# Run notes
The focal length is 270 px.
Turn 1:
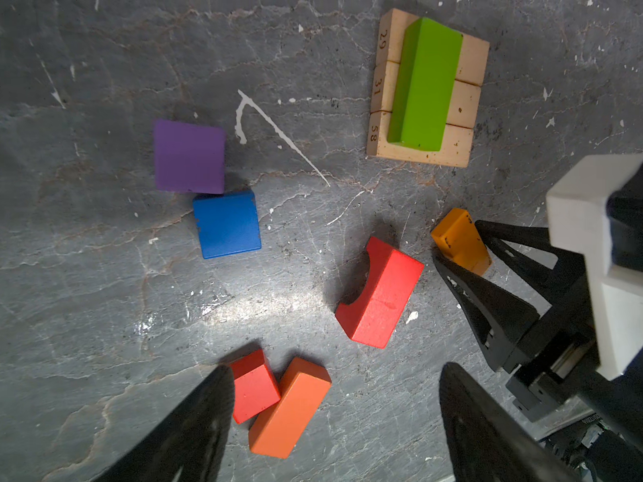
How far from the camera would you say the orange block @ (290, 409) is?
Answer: 19.1cm.
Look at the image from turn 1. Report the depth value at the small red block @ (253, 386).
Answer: 17.6cm.
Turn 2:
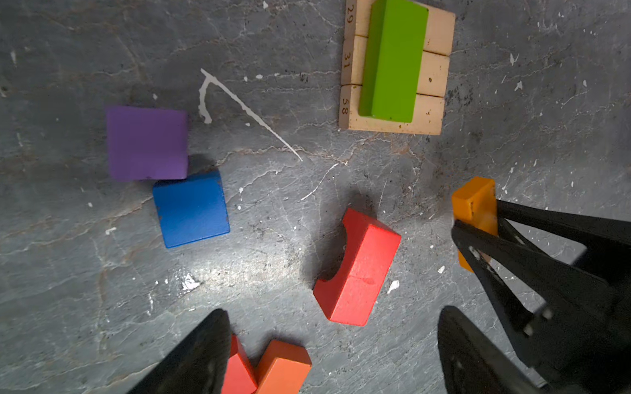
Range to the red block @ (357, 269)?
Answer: 16.8cm.
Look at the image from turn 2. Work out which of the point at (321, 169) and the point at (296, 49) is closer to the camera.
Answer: The point at (296, 49).
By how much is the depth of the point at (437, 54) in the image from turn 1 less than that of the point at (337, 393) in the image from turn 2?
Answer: 8.9cm.
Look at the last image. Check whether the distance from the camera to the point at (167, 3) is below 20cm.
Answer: Yep.
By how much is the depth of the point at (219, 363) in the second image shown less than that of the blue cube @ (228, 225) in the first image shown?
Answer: 5.2cm.
